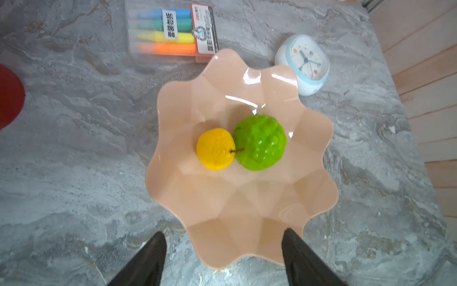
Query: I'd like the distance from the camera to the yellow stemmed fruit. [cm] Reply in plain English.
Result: In camera coordinates, the yellow stemmed fruit has a depth of 19.5cm.
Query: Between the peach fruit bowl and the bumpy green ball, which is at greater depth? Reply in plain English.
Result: Between the peach fruit bowl and the bumpy green ball, the greater distance from the camera belongs to the peach fruit bowl.
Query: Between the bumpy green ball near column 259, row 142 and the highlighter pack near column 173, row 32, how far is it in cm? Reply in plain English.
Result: The highlighter pack and the bumpy green ball are 20.7cm apart.
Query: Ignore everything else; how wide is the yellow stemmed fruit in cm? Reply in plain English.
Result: The yellow stemmed fruit is roughly 4.9cm across.
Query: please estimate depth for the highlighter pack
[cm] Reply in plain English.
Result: The scene depth at the highlighter pack is 24.7cm.
